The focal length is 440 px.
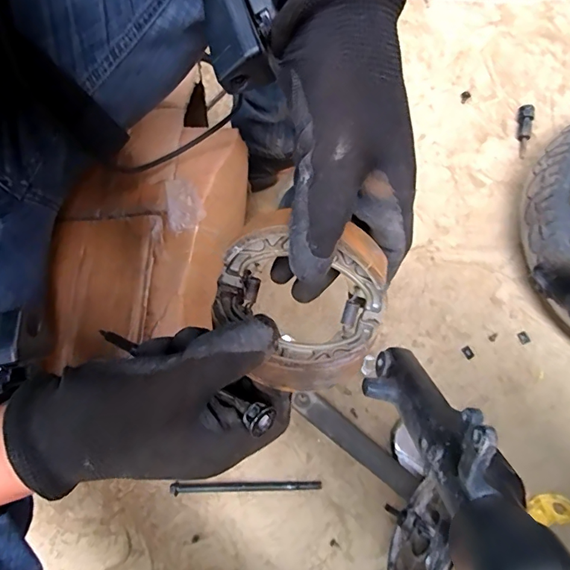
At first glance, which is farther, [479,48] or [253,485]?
[479,48]

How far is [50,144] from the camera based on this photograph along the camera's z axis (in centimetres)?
33.7

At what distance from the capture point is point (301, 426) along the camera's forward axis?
0.578m

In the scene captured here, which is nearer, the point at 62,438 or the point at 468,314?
the point at 62,438

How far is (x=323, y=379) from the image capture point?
0.765ft

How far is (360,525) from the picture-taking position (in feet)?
1.791

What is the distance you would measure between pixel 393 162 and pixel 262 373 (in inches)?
5.01

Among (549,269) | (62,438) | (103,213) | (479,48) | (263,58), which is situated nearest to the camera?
(62,438)

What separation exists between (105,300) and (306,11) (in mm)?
299

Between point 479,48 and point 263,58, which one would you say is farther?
point 479,48

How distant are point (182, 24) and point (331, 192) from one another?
219 millimetres

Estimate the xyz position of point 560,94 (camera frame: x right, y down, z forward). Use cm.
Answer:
(43.0, -29.8, 68.7)

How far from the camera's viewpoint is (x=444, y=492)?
0.768 ft

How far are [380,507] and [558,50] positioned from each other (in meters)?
0.745

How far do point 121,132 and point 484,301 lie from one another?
507 millimetres

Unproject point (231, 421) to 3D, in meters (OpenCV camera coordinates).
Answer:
(-0.028, 0.072, 0.231)

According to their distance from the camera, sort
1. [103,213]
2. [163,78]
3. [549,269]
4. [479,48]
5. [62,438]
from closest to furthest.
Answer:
[62,438], [549,269], [163,78], [103,213], [479,48]

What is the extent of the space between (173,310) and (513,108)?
24.00 inches

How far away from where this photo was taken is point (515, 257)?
62.2 centimetres

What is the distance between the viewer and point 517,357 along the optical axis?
1.934ft

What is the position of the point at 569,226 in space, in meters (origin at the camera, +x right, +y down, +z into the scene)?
(0.367, -0.075, 0.568)

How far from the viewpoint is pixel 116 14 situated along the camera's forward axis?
303 mm

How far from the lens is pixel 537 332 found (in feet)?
1.954
